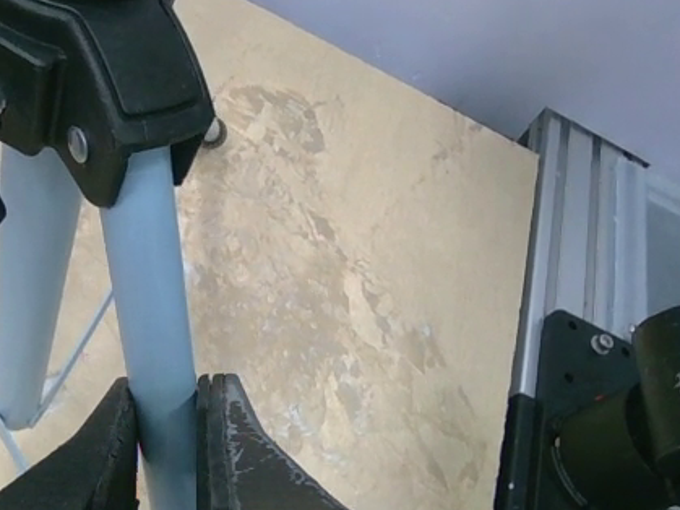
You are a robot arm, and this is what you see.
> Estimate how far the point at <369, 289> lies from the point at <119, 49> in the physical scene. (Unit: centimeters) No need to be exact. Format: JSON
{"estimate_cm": 35}
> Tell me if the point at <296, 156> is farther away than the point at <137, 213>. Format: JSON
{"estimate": true}
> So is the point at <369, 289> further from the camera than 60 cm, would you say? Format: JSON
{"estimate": false}
